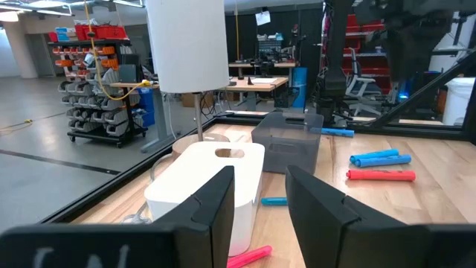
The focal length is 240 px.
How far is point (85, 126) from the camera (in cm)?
307.8
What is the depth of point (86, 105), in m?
2.876
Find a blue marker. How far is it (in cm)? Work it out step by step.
Pixel: (400, 159)
Endpoints: (354, 163), (410, 158)
Span in pixels = √((410 - 354)² + (163 - 158)²) = 56 px
Physical span ≈ 12.4 cm
Distance = focal length × physical span / span in pixels = 240 × 12.4 / 56 = 53.1 cm
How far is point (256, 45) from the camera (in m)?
4.956
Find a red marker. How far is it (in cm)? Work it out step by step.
Pixel: (385, 175)
Endpoints: (346, 174), (415, 175)
Span in pixels = √((415 - 346)² + (175 - 174)²) = 69 px
Physical span ≈ 12.2 cm
Distance = focal length × physical span / span in pixels = 240 × 12.2 / 69 = 42.4 cm
